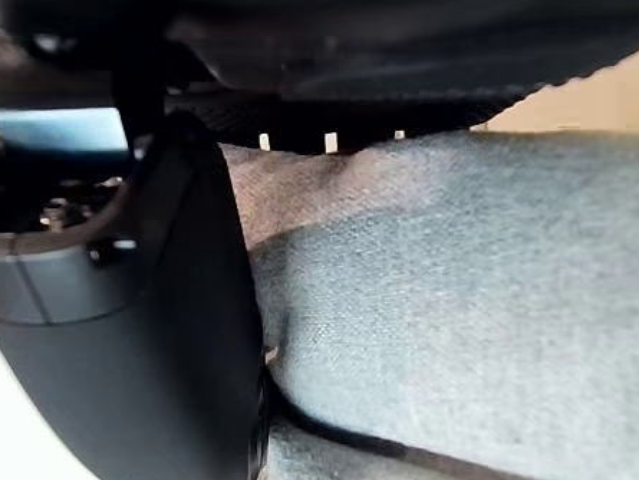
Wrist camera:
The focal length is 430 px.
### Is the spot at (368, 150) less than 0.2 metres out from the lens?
Yep

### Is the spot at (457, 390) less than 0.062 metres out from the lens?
Nope

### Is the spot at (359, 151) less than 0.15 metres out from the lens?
Yep

